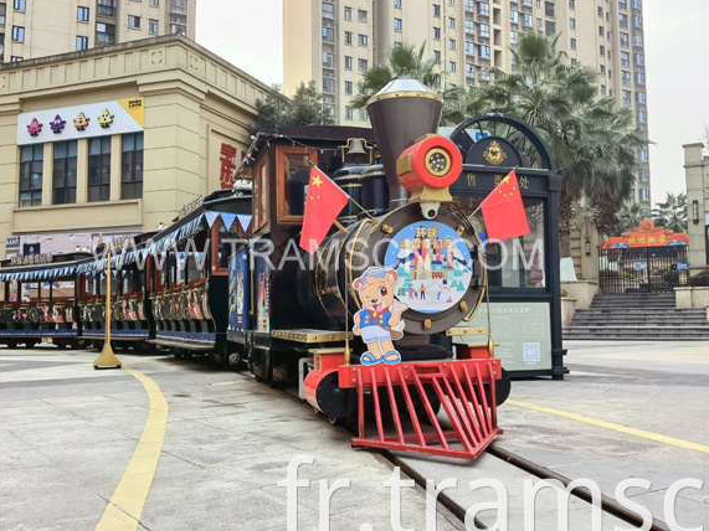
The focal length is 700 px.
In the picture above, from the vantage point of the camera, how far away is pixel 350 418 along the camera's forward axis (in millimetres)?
6029

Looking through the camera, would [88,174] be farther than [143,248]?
Yes

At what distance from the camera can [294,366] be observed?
8.54 metres

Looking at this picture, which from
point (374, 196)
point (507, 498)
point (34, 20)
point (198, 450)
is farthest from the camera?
point (34, 20)

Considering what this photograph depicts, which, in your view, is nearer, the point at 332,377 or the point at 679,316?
the point at 332,377

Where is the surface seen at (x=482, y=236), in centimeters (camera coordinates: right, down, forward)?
(128, -29, 690)

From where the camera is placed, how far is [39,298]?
22040 mm

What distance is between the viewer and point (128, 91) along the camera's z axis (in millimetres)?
25932

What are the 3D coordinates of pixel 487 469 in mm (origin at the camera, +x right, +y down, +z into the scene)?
(862, 1321, 4488)

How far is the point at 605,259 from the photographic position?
1174 inches

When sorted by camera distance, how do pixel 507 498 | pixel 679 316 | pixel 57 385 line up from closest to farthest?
1. pixel 507 498
2. pixel 57 385
3. pixel 679 316

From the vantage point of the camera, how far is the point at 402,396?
6.03 meters

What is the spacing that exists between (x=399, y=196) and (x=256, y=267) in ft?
8.62

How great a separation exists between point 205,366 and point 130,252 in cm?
440

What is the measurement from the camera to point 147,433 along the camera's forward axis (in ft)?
19.7

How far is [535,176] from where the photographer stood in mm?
9890

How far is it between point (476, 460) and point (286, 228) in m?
3.52

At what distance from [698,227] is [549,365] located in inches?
1079

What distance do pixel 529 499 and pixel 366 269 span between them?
241cm

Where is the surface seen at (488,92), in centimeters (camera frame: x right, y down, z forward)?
(432, -556, 2222)

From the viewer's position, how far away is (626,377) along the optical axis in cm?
1005

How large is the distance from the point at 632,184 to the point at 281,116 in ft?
45.7

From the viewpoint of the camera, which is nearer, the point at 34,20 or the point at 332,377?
the point at 332,377
